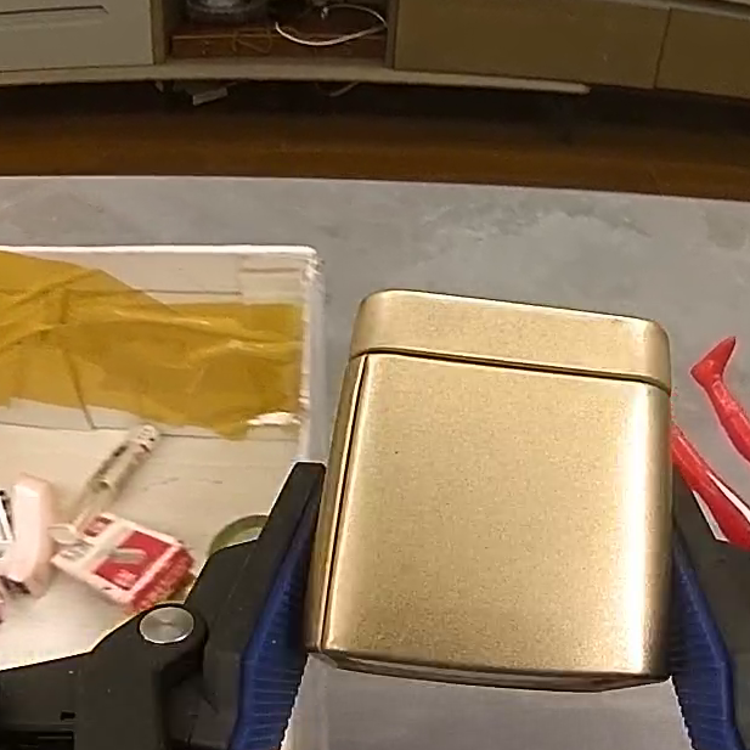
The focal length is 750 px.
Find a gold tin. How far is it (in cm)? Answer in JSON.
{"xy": [497, 496], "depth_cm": 9.0}
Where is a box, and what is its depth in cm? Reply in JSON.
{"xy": [309, 314], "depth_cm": 27.4}
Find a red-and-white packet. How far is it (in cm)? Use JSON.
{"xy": [120, 557], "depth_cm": 26.8}
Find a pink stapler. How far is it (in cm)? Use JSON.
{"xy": [10, 531], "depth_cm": 27.8}
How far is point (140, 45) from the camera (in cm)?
137.1
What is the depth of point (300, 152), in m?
1.521
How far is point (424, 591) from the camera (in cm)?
8.3
